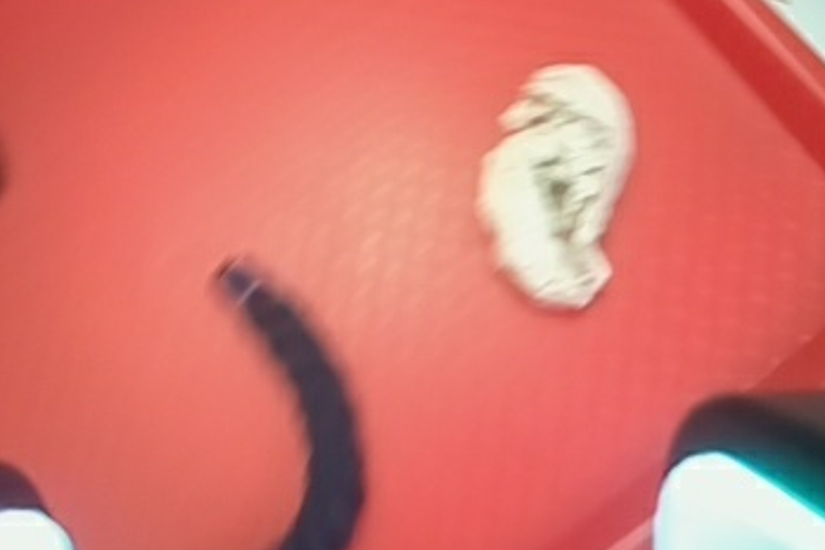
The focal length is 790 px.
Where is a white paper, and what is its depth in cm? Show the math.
Pixel: (558, 186)
Endpoints: (531, 299), (576, 64)
Size in the image = √((576 − 531)² + (299 − 64)²) = 239 px
Actual size ≈ 7.8 cm
Distance = focal length × actual size ÷ size in the image = 790 × 7.8 ÷ 239 = 25.8 cm
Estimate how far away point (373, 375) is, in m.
0.237
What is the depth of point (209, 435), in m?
0.236
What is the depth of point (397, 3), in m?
0.272
